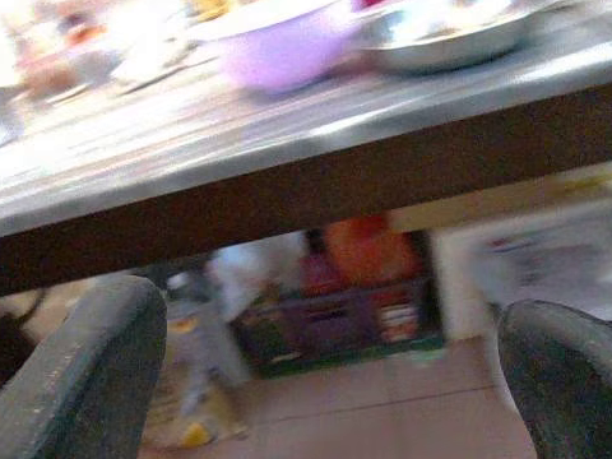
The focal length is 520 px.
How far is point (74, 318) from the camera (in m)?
0.08
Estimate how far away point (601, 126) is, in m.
0.35
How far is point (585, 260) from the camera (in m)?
0.85
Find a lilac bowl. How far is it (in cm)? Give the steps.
Position in the image: (281, 41)
Edges: (221, 65), (359, 15)
Apparent size = sqrt((359 - 221)**2 + (65 - 15)**2) = 147 px
Physical size ~ 12.1 cm
Depth = focal length * physical size / apparent size = 520 * 12.1 / 147 = 42.8 cm
